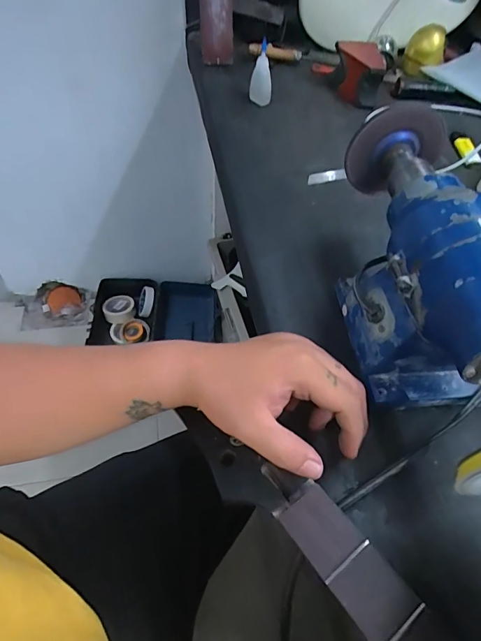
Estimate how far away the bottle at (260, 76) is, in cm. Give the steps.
Endpoints: (263, 37), (263, 106)
True span ≈ 10.6 cm
Apparent span = 106 − 37 = 69 px
Focal length ≈ 410 px
Distance from the camera = focal length × true span / apparent span = 410 × 10.6 / 69 = 63.0 cm
